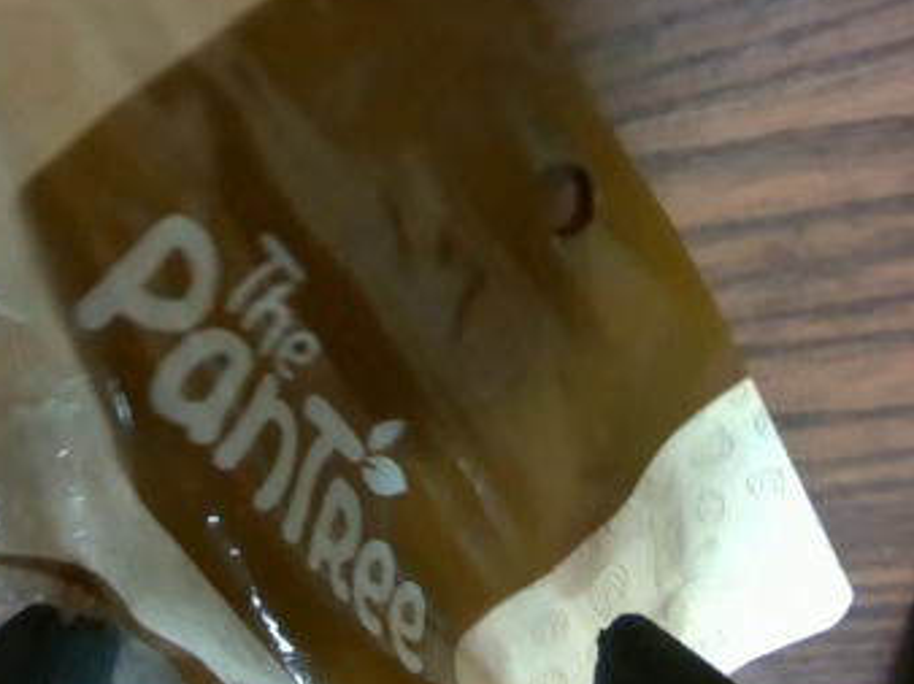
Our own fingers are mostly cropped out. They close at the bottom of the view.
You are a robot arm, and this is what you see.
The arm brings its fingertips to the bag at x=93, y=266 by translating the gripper 2.9 cm left, 3.7 cm up and 2.2 cm forward.
